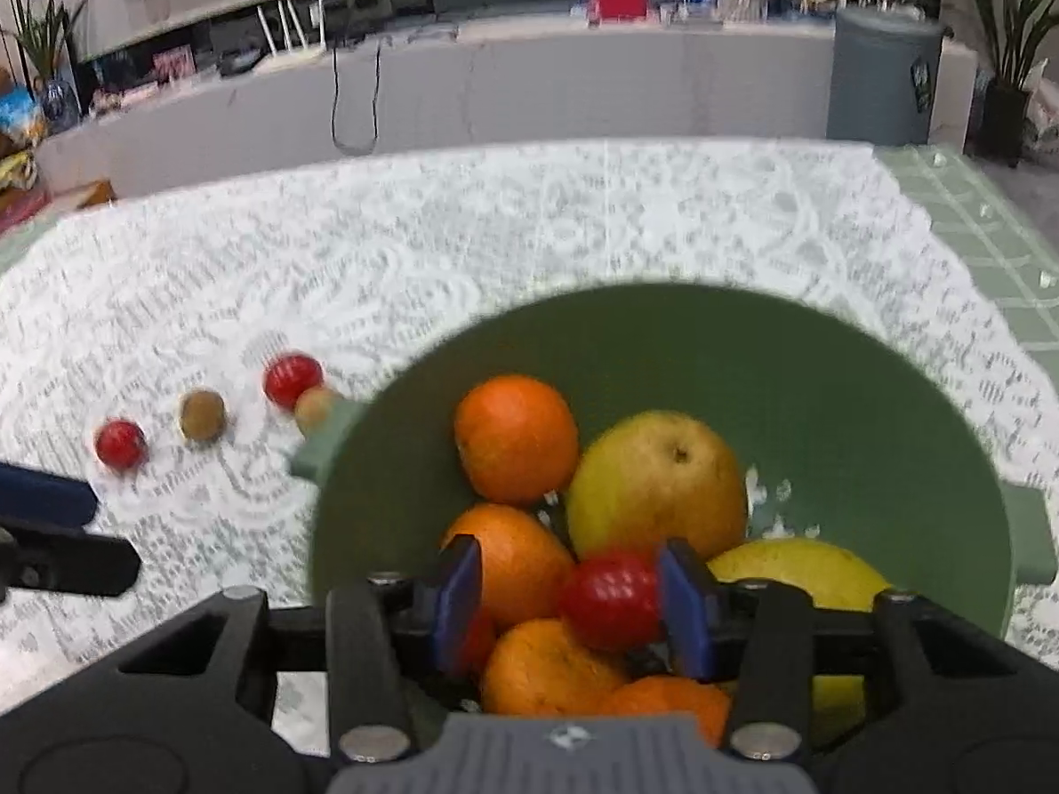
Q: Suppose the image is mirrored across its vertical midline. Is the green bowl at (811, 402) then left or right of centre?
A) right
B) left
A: B
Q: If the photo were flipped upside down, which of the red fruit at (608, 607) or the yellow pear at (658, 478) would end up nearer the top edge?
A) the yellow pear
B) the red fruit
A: B
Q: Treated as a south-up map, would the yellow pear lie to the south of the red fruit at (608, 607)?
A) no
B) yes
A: B
